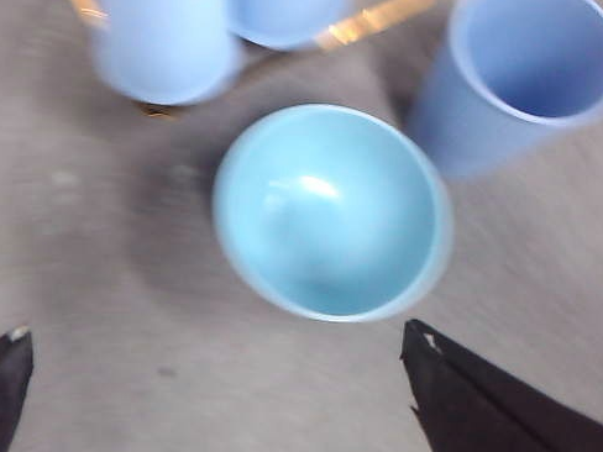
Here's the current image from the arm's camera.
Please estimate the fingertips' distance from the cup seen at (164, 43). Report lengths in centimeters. 20.7 cm
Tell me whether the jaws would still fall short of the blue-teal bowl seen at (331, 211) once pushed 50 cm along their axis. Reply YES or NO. NO
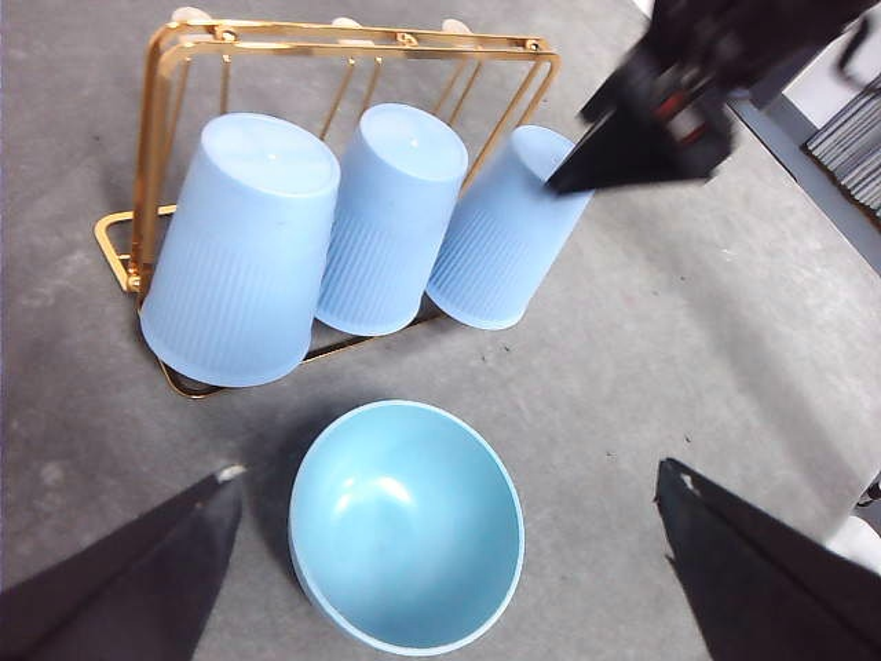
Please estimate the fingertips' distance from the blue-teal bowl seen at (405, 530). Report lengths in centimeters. 23.4 cm
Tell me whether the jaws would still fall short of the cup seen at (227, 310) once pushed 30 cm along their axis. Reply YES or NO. NO
